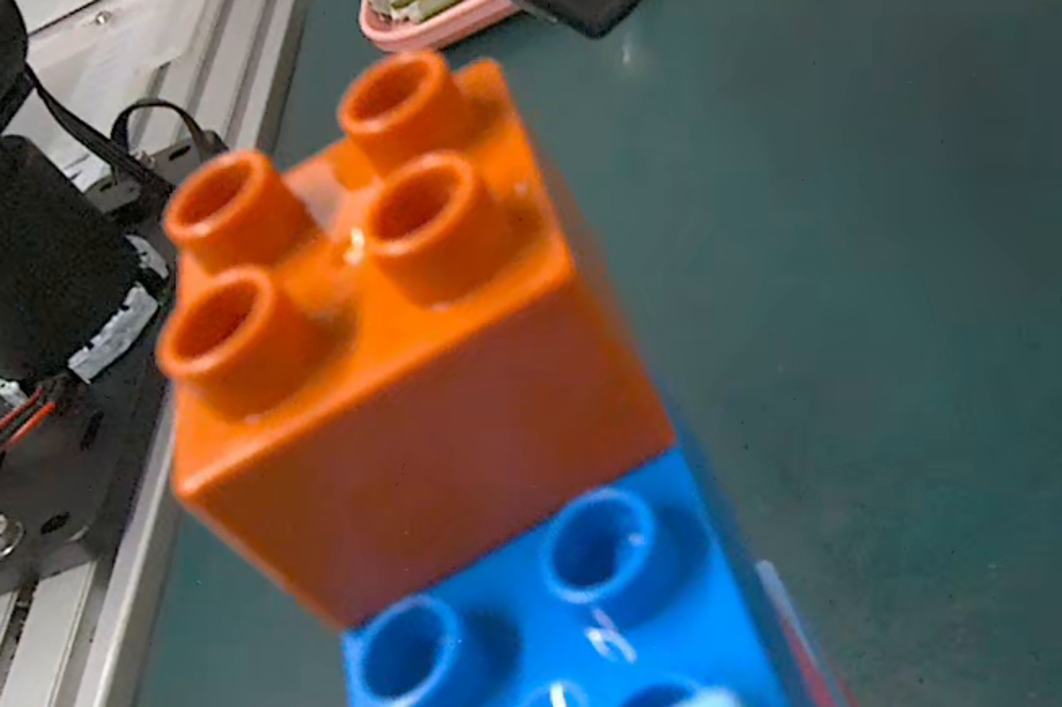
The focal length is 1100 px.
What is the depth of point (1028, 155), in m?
0.30
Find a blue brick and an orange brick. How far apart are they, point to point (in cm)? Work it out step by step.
Blue brick: pixel (539, 615), depth ≈ 8.3 cm
Orange brick: pixel (397, 351), depth ≈ 7.8 cm
Gap in the image plane ≈ 2.1 cm
Depth gap = 8.3 - 7.8 = 0.5 cm
Straight-line distance = √(gap in the image plane² + depth gap²) = √(2.1² + 0.5²) = 2.2 cm
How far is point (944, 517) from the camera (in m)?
0.24
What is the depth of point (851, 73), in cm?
34.4
